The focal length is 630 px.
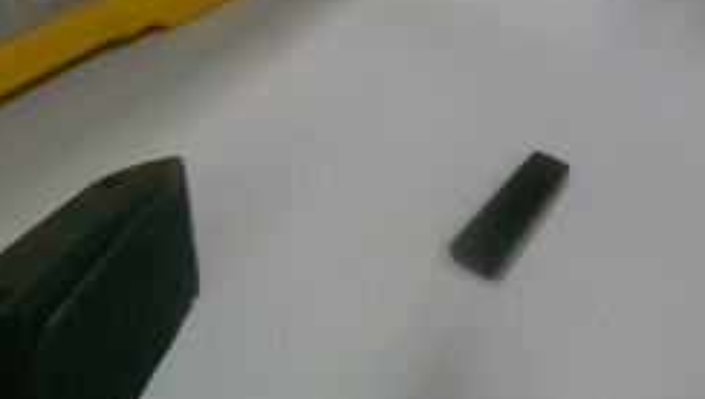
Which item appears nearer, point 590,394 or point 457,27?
point 590,394

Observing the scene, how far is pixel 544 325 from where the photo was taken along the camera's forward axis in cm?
19.4

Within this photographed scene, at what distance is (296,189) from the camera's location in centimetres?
23.7

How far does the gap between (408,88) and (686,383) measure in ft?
0.533

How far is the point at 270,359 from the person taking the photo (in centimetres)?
19.0

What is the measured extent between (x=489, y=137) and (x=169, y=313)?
0.192 m

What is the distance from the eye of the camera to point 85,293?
70mm

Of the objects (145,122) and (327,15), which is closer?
(145,122)

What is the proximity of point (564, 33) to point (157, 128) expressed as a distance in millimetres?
204

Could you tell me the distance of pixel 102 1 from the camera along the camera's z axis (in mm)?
291

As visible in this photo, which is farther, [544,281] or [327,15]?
[327,15]

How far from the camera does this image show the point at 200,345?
194mm

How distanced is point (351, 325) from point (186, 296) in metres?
0.110

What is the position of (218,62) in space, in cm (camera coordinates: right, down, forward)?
(-6.2, -6.5, 29.7)

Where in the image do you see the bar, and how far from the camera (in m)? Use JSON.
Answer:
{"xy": [509, 215], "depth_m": 0.216}

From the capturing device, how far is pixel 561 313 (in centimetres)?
19.6

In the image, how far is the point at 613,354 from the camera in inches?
7.29

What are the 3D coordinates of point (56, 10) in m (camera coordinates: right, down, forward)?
(-0.129, -0.083, 0.280)
